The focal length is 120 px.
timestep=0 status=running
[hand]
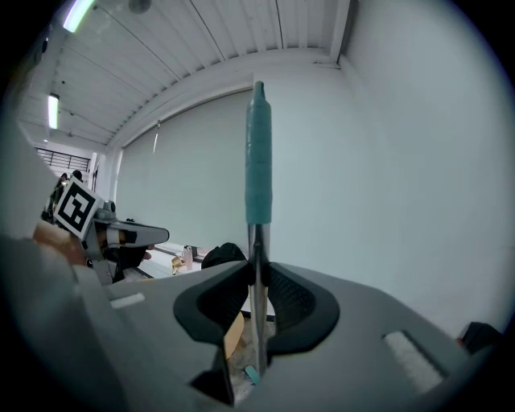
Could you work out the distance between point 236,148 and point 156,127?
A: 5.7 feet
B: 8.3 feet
A

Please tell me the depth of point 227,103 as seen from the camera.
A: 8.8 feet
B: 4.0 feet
B

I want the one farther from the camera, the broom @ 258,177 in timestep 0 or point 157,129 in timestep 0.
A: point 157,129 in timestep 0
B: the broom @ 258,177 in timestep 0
A

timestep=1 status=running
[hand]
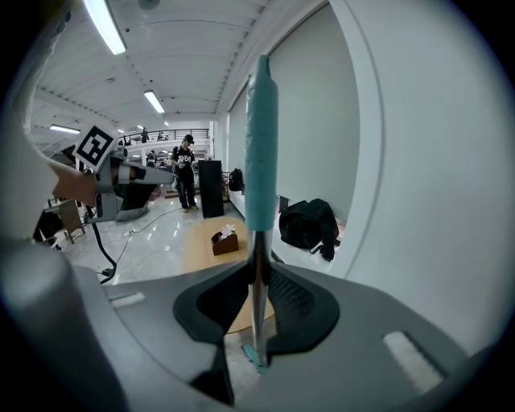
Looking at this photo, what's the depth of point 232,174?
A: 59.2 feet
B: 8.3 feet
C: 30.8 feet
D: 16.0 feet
B

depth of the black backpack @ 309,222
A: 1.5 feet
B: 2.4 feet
B

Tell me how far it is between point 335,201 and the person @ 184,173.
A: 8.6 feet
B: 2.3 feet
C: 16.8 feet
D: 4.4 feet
A

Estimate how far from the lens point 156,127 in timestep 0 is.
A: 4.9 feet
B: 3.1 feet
A

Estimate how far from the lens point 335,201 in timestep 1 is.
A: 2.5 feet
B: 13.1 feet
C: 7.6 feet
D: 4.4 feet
A

